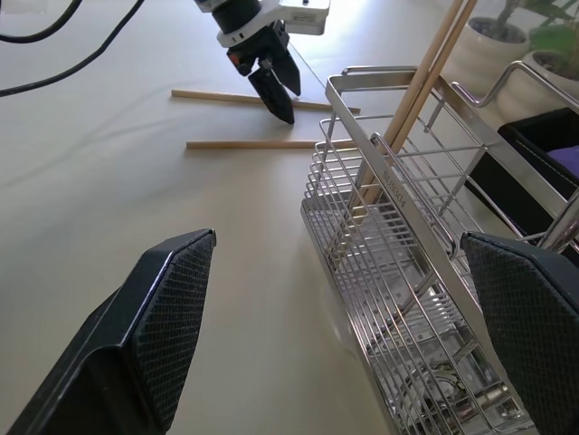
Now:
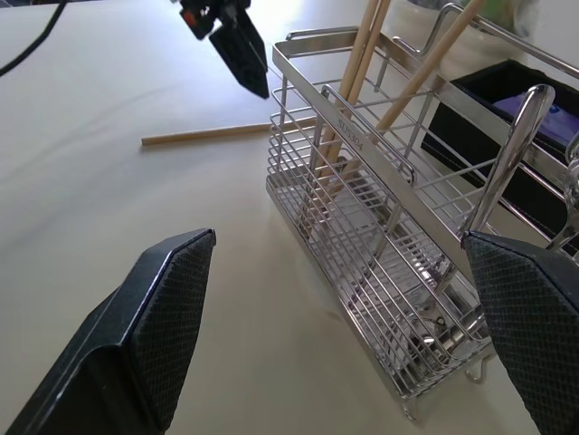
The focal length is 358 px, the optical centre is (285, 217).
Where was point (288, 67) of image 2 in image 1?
[338, 103]
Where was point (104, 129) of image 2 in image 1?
[152, 128]
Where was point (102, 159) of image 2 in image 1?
[146, 159]
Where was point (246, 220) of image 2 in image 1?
[276, 240]
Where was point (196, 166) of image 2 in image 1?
[235, 177]
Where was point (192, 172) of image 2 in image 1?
[229, 183]
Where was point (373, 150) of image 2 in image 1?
[415, 213]
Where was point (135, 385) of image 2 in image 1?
on the gripper
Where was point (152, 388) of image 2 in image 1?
on the gripper
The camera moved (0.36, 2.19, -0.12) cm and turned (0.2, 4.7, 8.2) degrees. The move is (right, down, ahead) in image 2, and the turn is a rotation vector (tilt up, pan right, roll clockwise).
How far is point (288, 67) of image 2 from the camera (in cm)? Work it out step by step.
In image 1: (338, 103)
Lens distortion: small
With the camera's turn undone = (338, 103) rotated by (-0.2, -4.7, -8.2) degrees = (292, 101)
Parallax in y = 101 − 67 = 34 px
Pixels from centre = 101 − 217 = -116 px
Depth = (focal length × move down − pixels from centre × move ahead) / parallax = (358 × 2.19 − (-116) × (-0.12)) / 34 = (784.02 − 13.92) / 34 = 770.1 / 34 = 22.7 cm
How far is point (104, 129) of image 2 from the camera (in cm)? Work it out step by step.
In image 1: (152, 128)
Lens distortion: small
With the camera's turn undone = (152, 128) rotated by (-0.2, -4.7, -8.2) degrees = (106, 149)
Parallax in y = 149 − 129 = 20 px
Pixels from centre = 149 − 217 = -68 px
Depth = (focal length × move down − pixels from centre × move ahead) / parallax = (358 × 2.19 − (-68) × (-0.12)) / 20 = (784.02 − 8.16) / 20 = 775.86 / 20 = 38.8 cm
